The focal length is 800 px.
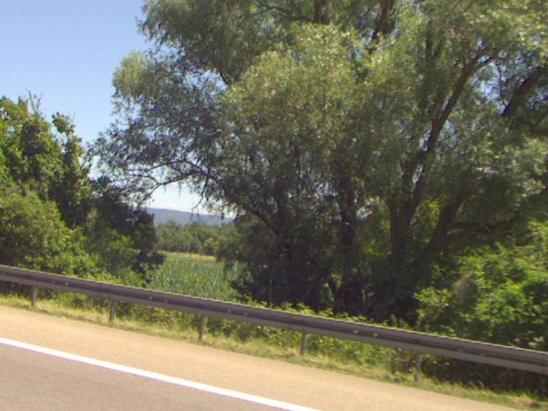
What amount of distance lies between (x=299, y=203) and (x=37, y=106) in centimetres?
1020

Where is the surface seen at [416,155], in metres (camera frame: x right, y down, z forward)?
(3.75, -1.29, 22.85)

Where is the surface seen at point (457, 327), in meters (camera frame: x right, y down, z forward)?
(3.27, 2.15, 15.31)

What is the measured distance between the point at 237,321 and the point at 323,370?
204 centimetres

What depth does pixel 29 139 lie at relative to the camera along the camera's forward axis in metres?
21.6

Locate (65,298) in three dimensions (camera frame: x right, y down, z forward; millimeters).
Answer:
(-4787, 2061, 17999)

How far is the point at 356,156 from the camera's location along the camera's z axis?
19493 millimetres

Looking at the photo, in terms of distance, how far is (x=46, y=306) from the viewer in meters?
16.7

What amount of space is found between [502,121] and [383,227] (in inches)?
182

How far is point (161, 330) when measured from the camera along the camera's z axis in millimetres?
16583

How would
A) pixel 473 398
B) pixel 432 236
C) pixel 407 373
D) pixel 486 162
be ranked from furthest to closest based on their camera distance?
pixel 432 236
pixel 486 162
pixel 407 373
pixel 473 398

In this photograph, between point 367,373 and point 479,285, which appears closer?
point 367,373

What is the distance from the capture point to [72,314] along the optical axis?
1634 centimetres

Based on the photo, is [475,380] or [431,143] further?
[431,143]

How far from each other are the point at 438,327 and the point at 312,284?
9.58 metres

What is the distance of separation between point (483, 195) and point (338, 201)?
13.9ft

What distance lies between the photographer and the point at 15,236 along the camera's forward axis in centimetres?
1932

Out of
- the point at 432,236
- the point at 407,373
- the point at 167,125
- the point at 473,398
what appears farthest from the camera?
the point at 167,125

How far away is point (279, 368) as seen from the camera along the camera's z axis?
12.5 metres

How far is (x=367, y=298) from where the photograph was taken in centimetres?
2714

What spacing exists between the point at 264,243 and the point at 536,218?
9.72m

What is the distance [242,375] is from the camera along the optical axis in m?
11.0

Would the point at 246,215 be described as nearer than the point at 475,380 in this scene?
No
